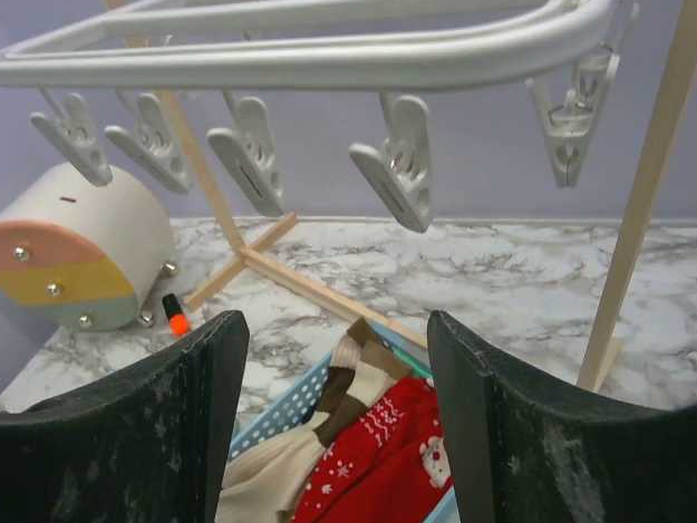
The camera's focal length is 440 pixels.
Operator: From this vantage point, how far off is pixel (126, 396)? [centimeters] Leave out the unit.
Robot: 7.7
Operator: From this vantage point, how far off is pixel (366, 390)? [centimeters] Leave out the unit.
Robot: 51.0
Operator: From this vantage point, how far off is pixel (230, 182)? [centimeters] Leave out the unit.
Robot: 89.6
